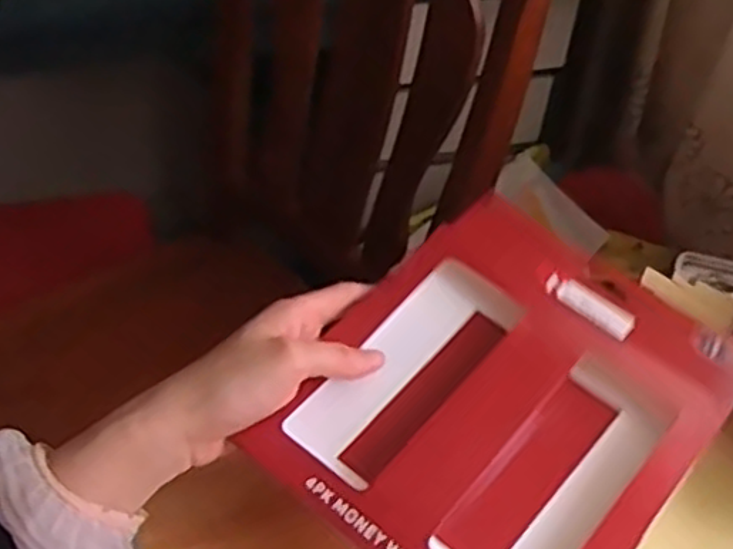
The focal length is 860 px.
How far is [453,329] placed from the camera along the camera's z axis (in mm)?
499

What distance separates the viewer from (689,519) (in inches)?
21.28

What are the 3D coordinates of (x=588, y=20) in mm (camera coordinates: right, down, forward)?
(346, -394, 1358)

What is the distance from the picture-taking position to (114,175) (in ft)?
4.756

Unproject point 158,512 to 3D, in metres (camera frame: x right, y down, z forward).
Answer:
(-0.121, 0.139, 0.495)

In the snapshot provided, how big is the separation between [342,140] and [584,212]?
1.624 ft

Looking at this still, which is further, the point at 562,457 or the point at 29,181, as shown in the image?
the point at 29,181

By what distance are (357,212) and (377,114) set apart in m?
0.140

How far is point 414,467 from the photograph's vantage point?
1.405 ft

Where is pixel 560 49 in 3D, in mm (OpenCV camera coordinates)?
(273, -317, 1229)

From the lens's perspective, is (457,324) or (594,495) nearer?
(594,495)

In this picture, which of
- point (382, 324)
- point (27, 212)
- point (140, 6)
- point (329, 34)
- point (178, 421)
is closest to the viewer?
point (178, 421)

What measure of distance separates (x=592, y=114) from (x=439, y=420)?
112.2 centimetres

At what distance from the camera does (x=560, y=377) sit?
0.457 m

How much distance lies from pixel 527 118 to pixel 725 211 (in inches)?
12.65

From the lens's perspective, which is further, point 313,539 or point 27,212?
point 27,212

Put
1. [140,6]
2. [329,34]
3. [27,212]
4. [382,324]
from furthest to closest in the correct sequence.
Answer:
[27,212], [140,6], [329,34], [382,324]

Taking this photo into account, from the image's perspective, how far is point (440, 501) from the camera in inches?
16.37

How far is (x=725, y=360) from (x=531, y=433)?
0.132m

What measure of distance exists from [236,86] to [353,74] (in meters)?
0.170

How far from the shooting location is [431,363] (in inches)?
19.10

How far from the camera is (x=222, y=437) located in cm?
43.3

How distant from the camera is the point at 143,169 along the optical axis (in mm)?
1459
